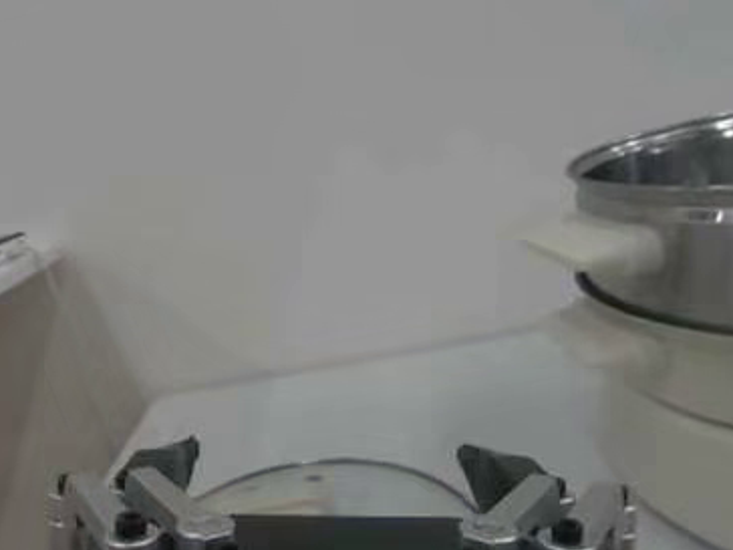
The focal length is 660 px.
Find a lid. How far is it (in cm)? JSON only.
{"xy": [353, 488], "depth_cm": 53.5}
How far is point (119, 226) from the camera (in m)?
0.76
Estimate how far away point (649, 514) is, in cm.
43.0
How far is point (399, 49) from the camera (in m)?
0.68
